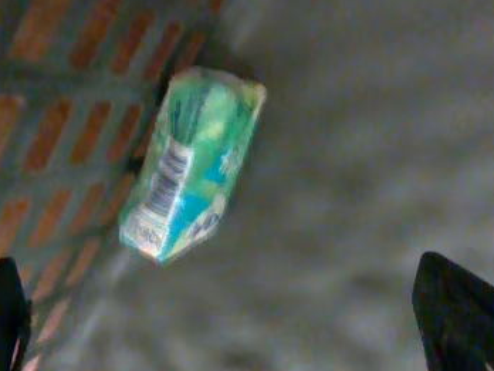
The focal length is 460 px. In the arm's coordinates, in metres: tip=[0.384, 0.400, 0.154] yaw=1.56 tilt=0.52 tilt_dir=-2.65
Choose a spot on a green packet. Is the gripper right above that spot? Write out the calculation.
Green packet: at (173, 208)
Spot straight below the gripper: (289, 187)
Error right in the image ~ -0.036 m
Error up in the image ~ -0.001 m
Image right, in the arm's axes = (cos(yaw), sin(yaw)) = (cos(1.56), sin(1.56)) = (0.011, 1.000)
Image up, in the arm's axes = (-sin(yaw), cos(yaw)) = (-1.000, 0.011)
Move = error right * image right + error up * image up = -0.036 * (0.011, 1.000) + (-0.001) * (-1.000, 0.011) = (0.001, -0.036) m
New position = tip + move = (0.384, 0.400) + (0.001, -0.036) = (0.385, 0.364) m
Distance to move = sqrt(0.001**2 + (-0.036)**2) = 0.036 m
Lined up (within 0.02 m)? 0.036 >= 0.02, so no
